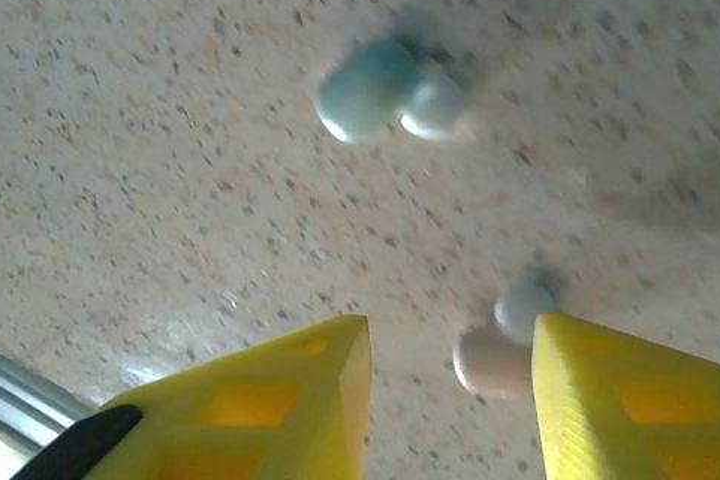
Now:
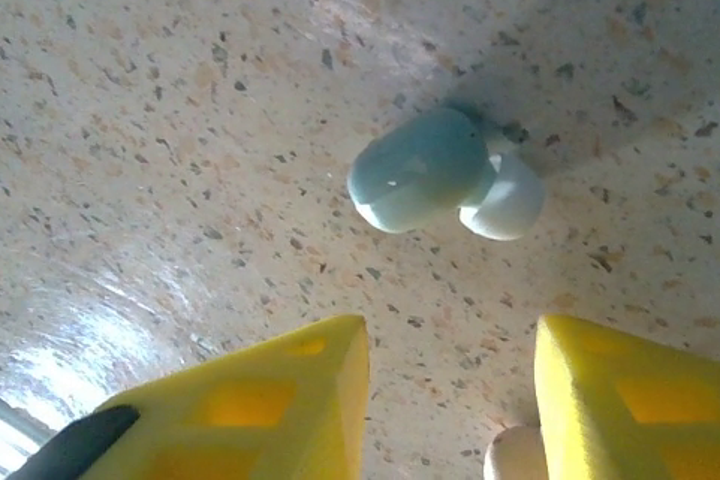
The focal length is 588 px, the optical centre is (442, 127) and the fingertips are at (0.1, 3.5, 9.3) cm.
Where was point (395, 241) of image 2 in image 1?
[365, 167]
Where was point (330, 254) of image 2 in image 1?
[317, 189]
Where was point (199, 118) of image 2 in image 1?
[208, 84]
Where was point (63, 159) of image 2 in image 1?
[105, 139]
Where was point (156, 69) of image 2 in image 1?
[173, 47]
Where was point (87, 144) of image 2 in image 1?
[123, 122]
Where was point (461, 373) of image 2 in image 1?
[433, 283]
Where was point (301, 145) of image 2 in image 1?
[286, 94]
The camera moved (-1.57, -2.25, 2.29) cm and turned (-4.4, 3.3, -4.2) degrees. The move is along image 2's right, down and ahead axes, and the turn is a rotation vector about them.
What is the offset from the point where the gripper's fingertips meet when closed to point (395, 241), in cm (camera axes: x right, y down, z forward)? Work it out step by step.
Match in image 1: (365, 167)
Lens distortion: small
Corrected for the turn = (365, 167) rotated by (4.4, -3.3, 4.2) degrees = (329, 115)
Shift in y = 115 - 241 = -126 px
Pixels from centre = 115 - 127 = -12 px
Depth = (focal length · move down - pixels from centre · move ahead) / shift = (588 · (-2.25) - (-12) · 2.29) / (-126) = (-1323 - (-27.48)) / (-126) = -1295.52 / (-126) = 10.3 cm
Right of the camera = (x - centre x) · depth / focal length = (395 - 442) · 10.3 / 588 = -0.8 cm
Down from the camera = (y - centre y) · depth / focal length = (241 - 127) · 10.3 / 588 = 2.0 cm
From the fingertips = (right, down, depth) - fingertips = (-0.8, 2.0, 10.3) - (0.1, 3.5, 9.3) = (-0.9, -1.5, 1.0) cm
Would closing now pinch that exact spot? maybe
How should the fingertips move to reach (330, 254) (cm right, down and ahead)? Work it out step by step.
Match in image 1: (317, 189)
Lens distortion: small
Corrected for the turn = (317, 189) rotated by (4.4, -3.3, 4.2) degrees = (279, 134)
Shift in y = 134 - 254 = -120 px
Pixels from centre = 134 - 127 = 7 px
Depth = (focal length · move down - pixels from centre · move ahead) / shift = (588 · (-2.25) - 7 · 2.29) / (-120) = (-1323 - 16.03) / (-120) = -1339.03 / (-120) = 11.2 cm
Right of the camera = (x - centre x) · depth / focal length = (330 - 442) · 11.2 / 588 = -2.1 cm
Down from the camera = (y - centre y) · depth / focal length = (254 - 127) · 11.2 / 588 = 2.4 cm
From the fingertips = (right, down, depth) - fingertips = (-2.1, 2.4, 11.2) - (0.1, 3.5, 9.3) = (-2.2, -1.1, 1.9) cm
Would closing now pinch that exact spot? no
